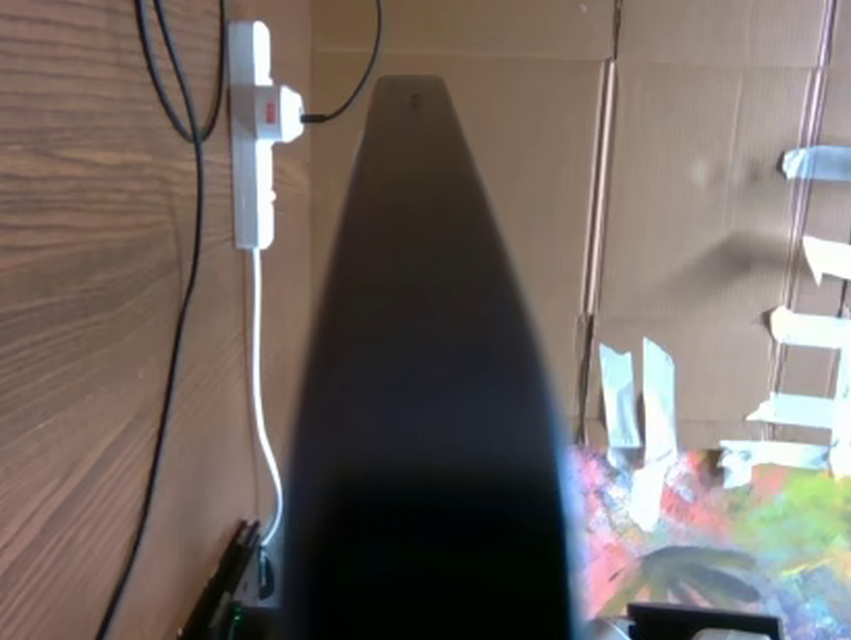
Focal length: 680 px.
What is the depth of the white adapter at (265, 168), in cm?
62.0
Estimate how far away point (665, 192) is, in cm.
101.4
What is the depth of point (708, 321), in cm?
105.5
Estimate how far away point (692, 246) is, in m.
1.030
